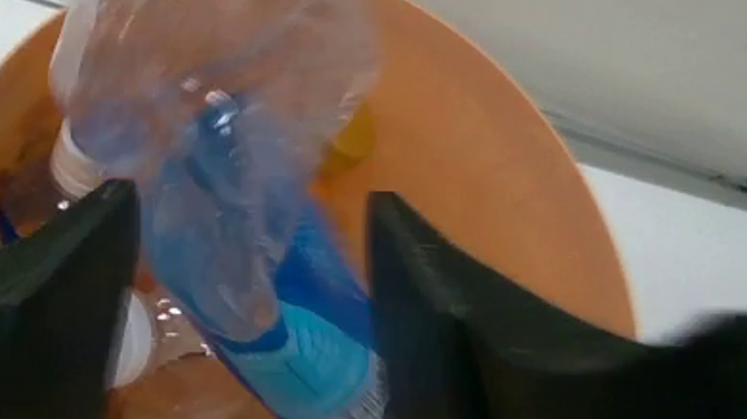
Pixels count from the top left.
[request] Estimate the distance between the fingertips and the large round pale-orange plastic bin at pixel (497, 175). Tell me briefly.
[reply] The gap is 18.4 centimetres.
